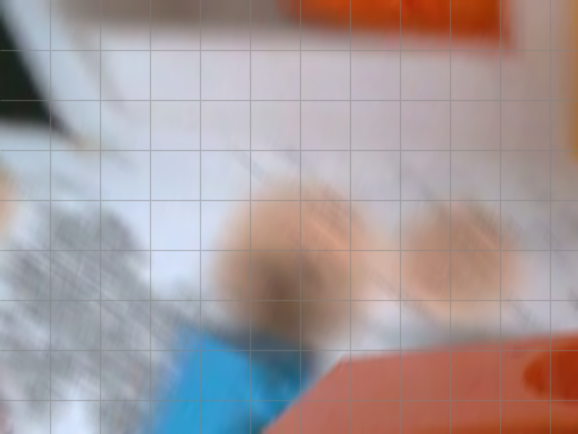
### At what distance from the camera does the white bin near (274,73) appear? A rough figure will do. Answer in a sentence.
The white bin near (274,73) is at a depth of 18 cm.

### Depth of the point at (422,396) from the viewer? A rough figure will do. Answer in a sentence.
The distance between the lens and the point at (422,396) is 8 cm.

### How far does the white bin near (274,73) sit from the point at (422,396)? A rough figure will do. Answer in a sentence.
The distance from the point at (422,396) to the white bin near (274,73) is 11 cm.

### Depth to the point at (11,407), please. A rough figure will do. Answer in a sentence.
From where the picture was taken, the point at (11,407) is about 25 cm away.

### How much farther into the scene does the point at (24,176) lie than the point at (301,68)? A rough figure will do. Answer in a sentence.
The depth gap between the point at (301,68) and the farther point at (24,176) is 8 cm.

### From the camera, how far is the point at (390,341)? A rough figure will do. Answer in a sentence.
Judging by eye, the point at (390,341) is 20 cm from the camera.

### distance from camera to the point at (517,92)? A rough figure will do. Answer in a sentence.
Looking through the camera, the point at (517,92) is about 16 cm away.

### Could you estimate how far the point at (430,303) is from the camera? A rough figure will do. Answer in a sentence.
Along the camera's viewing axis, the point at (430,303) is 20 cm out.

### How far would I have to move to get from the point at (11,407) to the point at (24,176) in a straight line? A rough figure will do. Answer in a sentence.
A string stretched from the point at (11,407) to the point at (24,176) would measure 7 cm.

